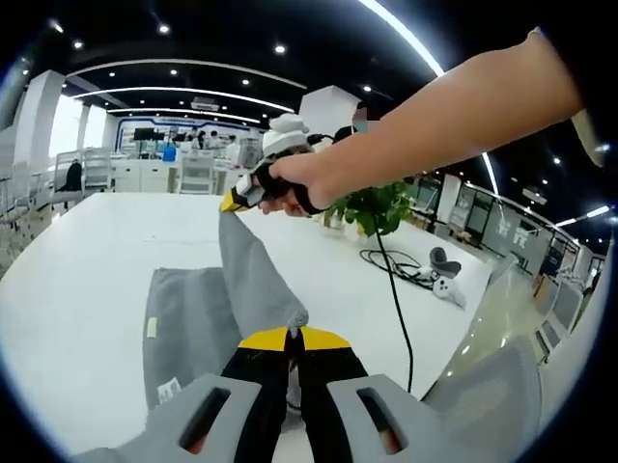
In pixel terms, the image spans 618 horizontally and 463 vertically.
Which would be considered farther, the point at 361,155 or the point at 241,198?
the point at 241,198

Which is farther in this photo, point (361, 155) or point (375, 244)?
point (375, 244)

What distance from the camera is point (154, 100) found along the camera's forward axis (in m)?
3.97

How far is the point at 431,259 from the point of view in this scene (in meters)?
0.71

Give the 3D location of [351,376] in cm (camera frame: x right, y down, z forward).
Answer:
(1.8, 5.2, 6.0)

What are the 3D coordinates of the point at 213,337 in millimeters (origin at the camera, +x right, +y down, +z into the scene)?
(-129, 150, 253)

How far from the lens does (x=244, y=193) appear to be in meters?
0.30

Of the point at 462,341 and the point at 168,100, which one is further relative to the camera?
the point at 168,100

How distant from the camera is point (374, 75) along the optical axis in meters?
2.50

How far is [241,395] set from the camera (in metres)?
0.05

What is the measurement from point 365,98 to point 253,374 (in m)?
4.53

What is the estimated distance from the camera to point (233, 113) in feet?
18.25

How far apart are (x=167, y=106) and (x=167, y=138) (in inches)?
49.62

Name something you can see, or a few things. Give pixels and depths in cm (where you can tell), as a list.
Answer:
- black cable (398, 309)
- green potted plant (379, 204): 70.5 cm
- white table (77, 261)
- grey terry-cloth towel (198, 318): 27.6 cm

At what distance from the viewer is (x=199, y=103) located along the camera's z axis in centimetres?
480.1

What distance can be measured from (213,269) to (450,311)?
0.64 metres

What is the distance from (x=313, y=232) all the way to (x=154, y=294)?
0.64 meters

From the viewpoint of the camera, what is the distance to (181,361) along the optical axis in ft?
0.64
